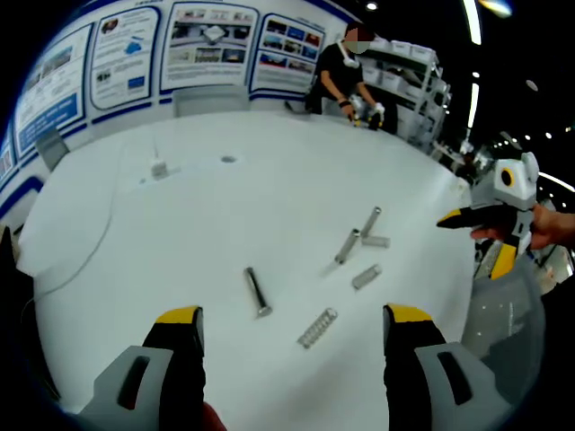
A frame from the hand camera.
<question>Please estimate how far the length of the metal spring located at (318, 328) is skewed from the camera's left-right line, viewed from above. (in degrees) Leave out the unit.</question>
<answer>48</answer>
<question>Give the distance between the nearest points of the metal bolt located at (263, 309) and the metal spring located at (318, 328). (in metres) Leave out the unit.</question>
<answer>0.041</answer>
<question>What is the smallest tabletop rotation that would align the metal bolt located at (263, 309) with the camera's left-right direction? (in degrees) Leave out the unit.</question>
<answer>62</answer>
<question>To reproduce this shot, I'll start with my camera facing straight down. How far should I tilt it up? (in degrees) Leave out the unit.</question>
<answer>50</answer>
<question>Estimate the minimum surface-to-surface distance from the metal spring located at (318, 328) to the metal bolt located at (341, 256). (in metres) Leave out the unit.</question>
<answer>0.074</answer>
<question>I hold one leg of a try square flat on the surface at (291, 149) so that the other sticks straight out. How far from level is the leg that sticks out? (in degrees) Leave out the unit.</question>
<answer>90</answer>
